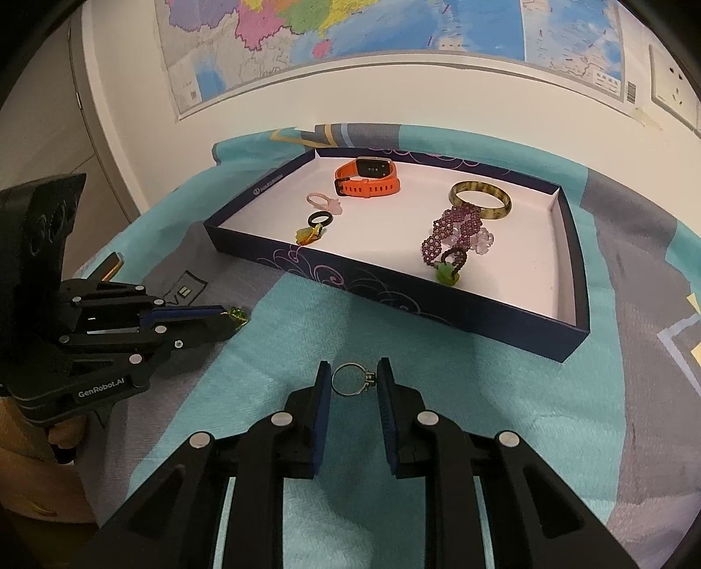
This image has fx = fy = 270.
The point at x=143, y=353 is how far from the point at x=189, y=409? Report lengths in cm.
5.0 cm

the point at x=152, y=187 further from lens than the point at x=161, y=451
yes

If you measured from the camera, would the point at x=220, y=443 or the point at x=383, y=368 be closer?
the point at x=220, y=443

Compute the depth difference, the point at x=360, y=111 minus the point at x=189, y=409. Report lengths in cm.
18.8 cm

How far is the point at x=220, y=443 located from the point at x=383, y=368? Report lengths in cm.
7.1 cm

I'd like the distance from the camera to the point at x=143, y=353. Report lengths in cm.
10.1 cm

